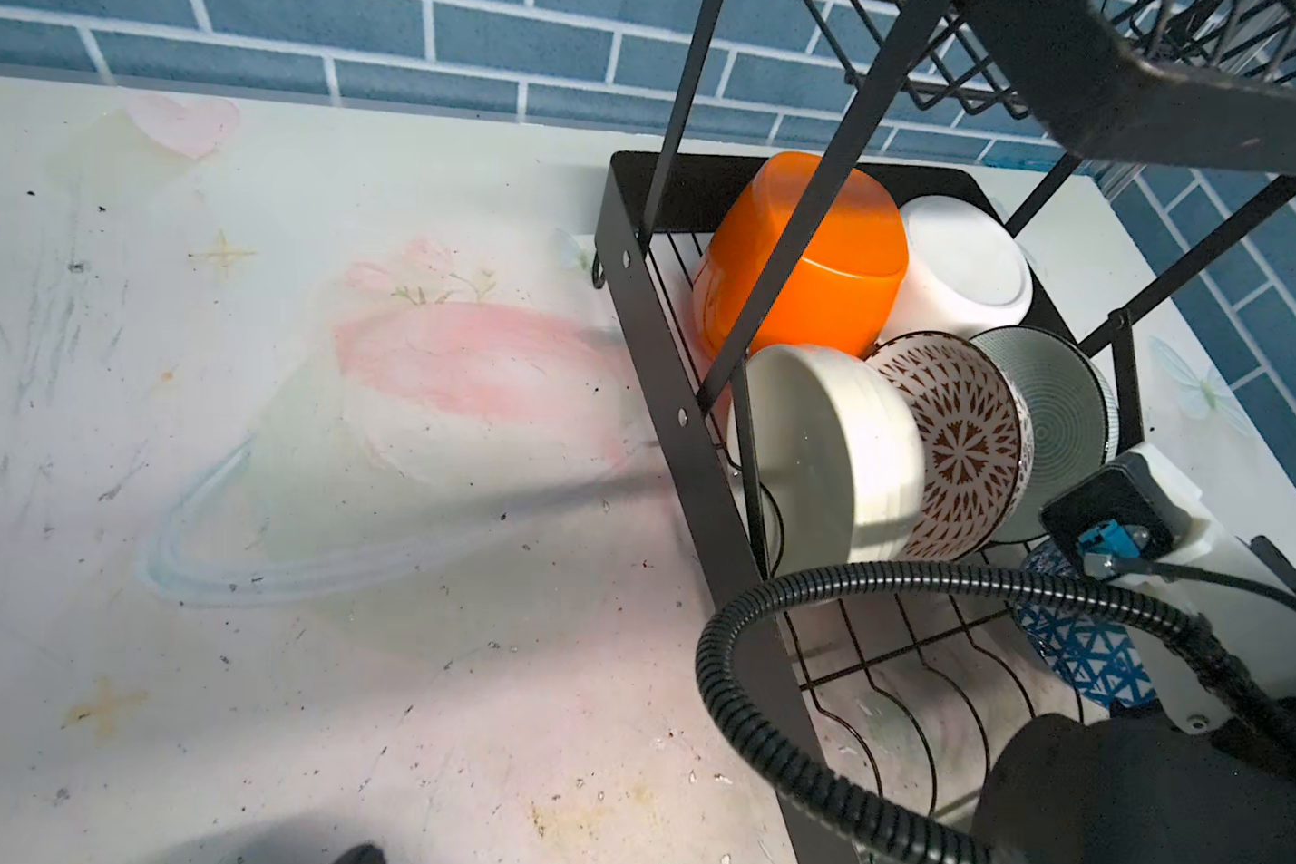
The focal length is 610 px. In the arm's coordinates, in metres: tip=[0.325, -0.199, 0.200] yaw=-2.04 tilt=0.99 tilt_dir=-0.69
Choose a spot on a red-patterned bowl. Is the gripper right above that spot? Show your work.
Red-patterned bowl: pixel (959, 437)
Where the gripper would land: (545, 847)
Offset right in the image ≈ 0.172 m
Offset up in the image ≈ 0.163 m
Image right, in the arm's axes = (cos(yaw), sin(yaw)) = (cos(-2.04), sin(-2.04)) = (-0.452, -0.892)
Image up, in the arm's axes = (-sin(yaw), cos(yaw)) = (0.892, -0.452)
Move = offset right · image right + offset up · image up = 0.172 · (-0.452, -0.892) + 0.163 · (0.892, -0.452) = (0.068, -0.227) m
Goal = tip + move = (0.325, -0.199) + (0.068, -0.227) = (0.393, -0.426) m
Length of the move = √(0.068² + (-0.227)²) = 0.237 m
Lined up (within 0.02 m)? 0.237 ≥ 0.02, so no
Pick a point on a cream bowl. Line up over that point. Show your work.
Cream bowl: pixel (834, 446)
Where the gripper would land: (545, 847)
Offset right in the image ≈ 0.086 m
Offset up in the image ≈ 0.130 m
Image right, in the arm's axes = (cos(yaw), sin(yaw)) = (cos(-2.04), sin(-2.04)) = (-0.452, -0.892)
Image up, in the arm's axes = (-sin(yaw), cos(yaw)) = (0.892, -0.452)
Move = offset right · image right + offset up · image up = 0.086 · (-0.452, -0.892) + 0.130 · (0.892, -0.452) = (0.077, -0.135) m
Goal = tip + move = (0.325, -0.199) + (0.077, -0.135) = (0.402, -0.334) m
Length of the move = √(0.077² + (-0.135)²) = 0.155 m
Lined up before moving (within 0.02 m)? 0.155 ≥ 0.02, so no
